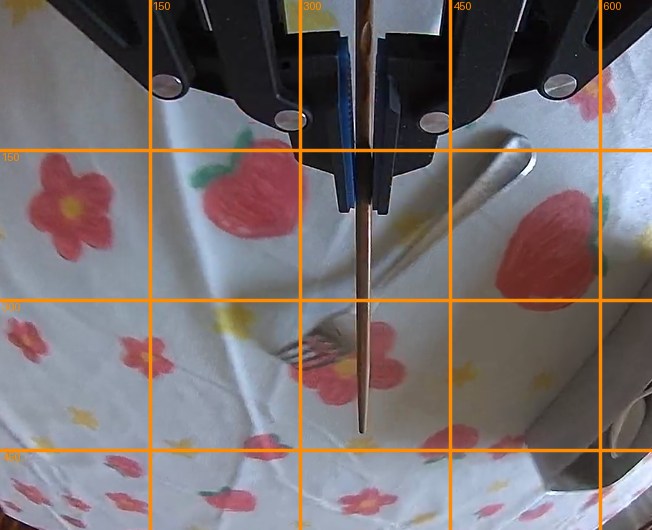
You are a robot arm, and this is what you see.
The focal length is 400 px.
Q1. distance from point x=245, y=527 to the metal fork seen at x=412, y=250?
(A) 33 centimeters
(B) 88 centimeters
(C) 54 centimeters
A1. (A) 33 centimeters

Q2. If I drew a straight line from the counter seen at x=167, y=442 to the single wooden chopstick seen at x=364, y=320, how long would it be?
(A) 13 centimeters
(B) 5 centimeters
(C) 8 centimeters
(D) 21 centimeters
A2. (D) 21 centimeters

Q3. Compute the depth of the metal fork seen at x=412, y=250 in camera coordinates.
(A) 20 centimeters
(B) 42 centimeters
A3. (A) 20 centimeters

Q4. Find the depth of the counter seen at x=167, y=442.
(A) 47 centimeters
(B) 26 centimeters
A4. (B) 26 centimeters

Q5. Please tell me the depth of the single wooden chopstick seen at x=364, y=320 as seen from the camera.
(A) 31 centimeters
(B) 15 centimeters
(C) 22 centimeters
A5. (B) 15 centimeters

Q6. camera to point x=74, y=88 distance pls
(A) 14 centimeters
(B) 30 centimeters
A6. (A) 14 centimeters

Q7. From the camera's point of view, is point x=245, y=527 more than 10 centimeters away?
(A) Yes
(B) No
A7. (A) Yes

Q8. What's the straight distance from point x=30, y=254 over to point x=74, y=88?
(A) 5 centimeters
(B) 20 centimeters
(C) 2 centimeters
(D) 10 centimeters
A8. (D) 10 centimeters

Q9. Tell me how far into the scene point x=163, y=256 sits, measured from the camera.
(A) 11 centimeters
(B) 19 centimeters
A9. (B) 19 centimeters

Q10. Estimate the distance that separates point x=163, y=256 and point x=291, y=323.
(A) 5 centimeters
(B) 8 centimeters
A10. (B) 8 centimeters

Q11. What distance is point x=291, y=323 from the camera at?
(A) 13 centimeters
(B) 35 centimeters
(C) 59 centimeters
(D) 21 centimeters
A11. (D) 21 centimeters

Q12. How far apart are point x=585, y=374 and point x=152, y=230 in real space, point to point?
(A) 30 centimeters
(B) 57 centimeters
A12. (A) 30 centimeters

